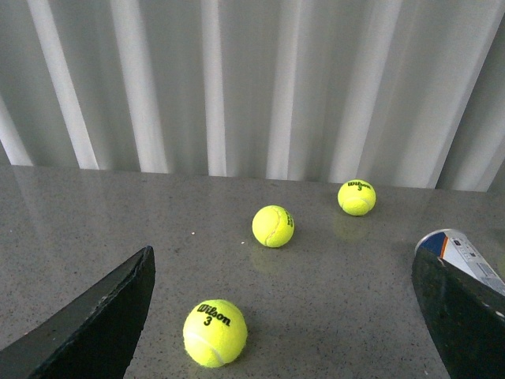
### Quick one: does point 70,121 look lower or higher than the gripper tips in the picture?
Point 70,121 is higher in the picture.

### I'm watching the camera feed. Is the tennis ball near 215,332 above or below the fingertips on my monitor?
The tennis ball near 215,332 appears below the fingertips in the frame.

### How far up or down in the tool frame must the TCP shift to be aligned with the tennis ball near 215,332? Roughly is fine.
It's 0.21 m down in the gripper's frame.

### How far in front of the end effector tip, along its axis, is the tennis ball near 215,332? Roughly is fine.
0.13 m more.

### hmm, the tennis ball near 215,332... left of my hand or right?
Easy: left.

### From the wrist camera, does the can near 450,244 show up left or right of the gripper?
Right.

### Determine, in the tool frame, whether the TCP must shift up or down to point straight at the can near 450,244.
Move down.

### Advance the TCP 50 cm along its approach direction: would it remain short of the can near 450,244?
no

